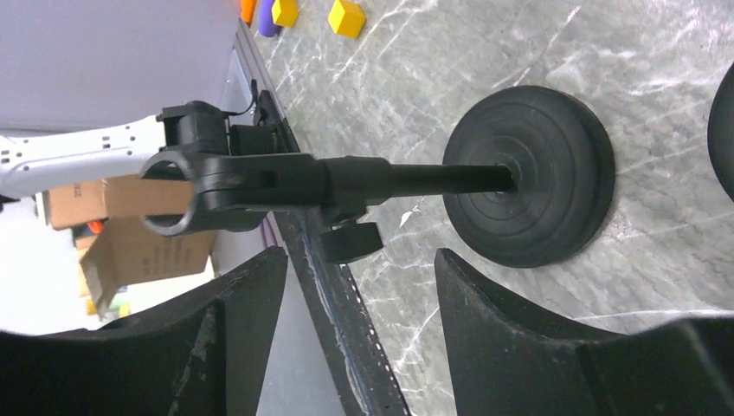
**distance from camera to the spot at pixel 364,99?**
Around 15.2 inches

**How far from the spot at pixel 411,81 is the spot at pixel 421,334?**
Around 8.8 inches

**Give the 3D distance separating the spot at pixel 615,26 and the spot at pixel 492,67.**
Around 3.1 inches

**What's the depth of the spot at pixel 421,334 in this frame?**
Around 13.1 inches

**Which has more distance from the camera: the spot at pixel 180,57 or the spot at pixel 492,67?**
The spot at pixel 180,57

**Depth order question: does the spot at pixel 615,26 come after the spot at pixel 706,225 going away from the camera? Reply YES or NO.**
YES

